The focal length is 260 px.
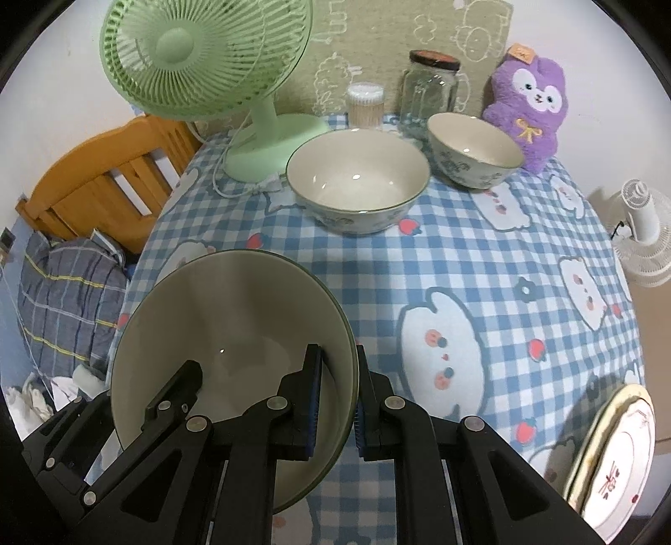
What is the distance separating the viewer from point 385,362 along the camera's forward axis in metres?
0.197

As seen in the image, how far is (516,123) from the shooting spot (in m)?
0.254

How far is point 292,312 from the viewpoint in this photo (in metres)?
0.133

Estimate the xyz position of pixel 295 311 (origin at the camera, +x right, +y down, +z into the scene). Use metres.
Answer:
(-0.019, 0.012, 0.130)

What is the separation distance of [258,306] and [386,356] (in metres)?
0.111

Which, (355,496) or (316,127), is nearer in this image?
(355,496)

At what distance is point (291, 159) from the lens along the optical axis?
21.4 cm

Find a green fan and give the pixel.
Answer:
(201, 55)

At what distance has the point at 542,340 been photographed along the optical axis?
0.188 meters

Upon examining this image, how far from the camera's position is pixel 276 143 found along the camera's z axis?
1.022ft

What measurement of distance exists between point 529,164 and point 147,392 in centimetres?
52.2

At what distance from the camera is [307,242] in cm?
25.5

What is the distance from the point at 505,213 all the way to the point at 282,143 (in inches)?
12.07

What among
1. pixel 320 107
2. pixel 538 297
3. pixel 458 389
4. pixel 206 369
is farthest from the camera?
pixel 320 107

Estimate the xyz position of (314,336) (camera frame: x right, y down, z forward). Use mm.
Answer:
(-10, 24, 125)

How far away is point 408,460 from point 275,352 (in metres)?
0.109

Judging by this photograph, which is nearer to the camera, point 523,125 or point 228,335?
point 228,335

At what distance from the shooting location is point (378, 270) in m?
0.235

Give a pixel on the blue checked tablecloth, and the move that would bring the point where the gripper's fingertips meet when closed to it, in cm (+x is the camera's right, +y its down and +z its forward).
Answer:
(482, 260), offset (15.0, -6.4, 10.4)
